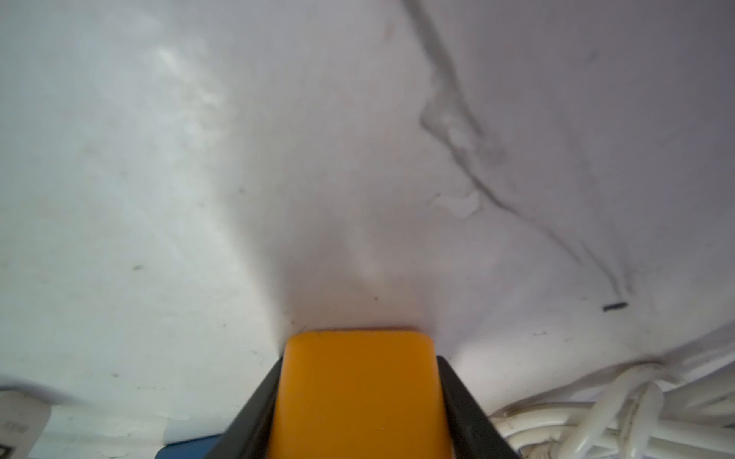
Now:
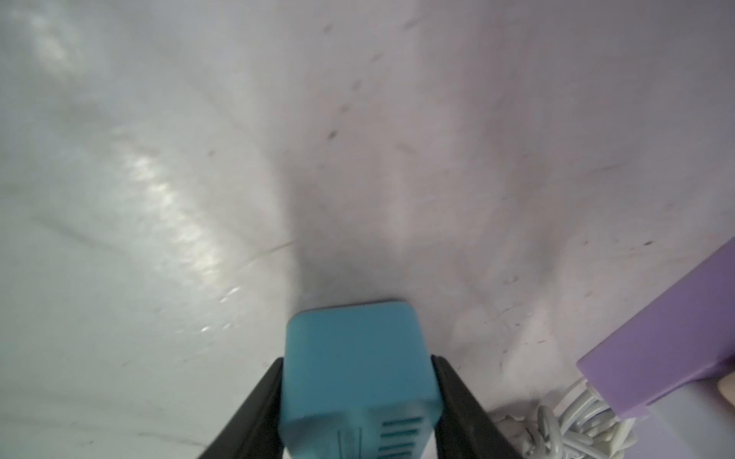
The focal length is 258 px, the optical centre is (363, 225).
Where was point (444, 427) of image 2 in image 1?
on the gripper
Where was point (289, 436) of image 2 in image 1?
moved
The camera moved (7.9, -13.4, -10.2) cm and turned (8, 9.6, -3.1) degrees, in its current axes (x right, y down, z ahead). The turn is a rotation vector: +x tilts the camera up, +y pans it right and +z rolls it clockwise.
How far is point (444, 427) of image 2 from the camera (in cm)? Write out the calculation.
Match in image 1: it moves with the camera, so can't triangulate
Depth ≈ 8.1 cm
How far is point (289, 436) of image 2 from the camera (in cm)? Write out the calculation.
Match in image 1: it moved, so can't triangulate
Depth ≈ 7.4 cm
